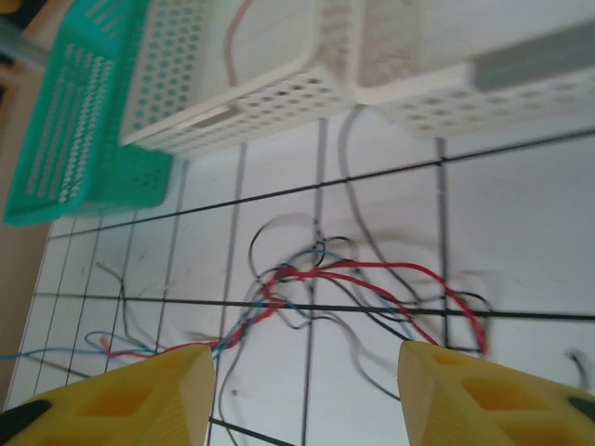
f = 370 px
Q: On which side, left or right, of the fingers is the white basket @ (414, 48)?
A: right
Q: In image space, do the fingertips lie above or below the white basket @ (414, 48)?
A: below
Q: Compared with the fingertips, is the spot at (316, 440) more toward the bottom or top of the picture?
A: bottom
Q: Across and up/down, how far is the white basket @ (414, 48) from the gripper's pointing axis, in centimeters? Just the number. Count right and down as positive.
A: [8.3, -7.0]
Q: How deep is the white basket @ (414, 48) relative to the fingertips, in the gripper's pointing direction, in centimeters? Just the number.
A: 23.0
